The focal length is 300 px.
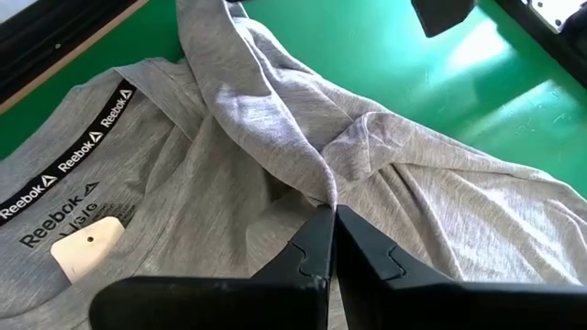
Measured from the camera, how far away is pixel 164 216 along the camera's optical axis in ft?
0.564

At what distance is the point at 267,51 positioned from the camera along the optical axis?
20.5 cm

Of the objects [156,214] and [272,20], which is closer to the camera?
[156,214]

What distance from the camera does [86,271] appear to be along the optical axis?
0.525 ft

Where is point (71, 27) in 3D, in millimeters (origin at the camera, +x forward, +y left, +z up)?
(186, 143, 90)

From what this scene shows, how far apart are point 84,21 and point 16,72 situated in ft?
0.167

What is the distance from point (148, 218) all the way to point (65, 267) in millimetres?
47

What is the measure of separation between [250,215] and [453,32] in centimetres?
29.4

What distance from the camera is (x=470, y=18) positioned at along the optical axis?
1.087ft

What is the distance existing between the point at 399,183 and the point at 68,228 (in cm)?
20.5

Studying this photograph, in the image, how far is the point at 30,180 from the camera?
162 mm

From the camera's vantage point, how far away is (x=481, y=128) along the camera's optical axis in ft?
0.965

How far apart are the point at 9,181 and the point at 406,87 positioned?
293 millimetres

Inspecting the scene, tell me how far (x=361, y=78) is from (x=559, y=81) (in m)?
0.283

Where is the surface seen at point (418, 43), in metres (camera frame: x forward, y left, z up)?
(0.293, -0.122, 0.124)

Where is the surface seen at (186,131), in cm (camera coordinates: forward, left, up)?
(18.7, 6.9, 2.3)

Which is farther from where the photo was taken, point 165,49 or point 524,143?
point 524,143

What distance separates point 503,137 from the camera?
30.2 cm

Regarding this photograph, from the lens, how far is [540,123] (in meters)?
0.327

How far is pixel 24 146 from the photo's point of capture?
16.5cm

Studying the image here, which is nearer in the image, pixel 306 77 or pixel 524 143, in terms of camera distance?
pixel 306 77
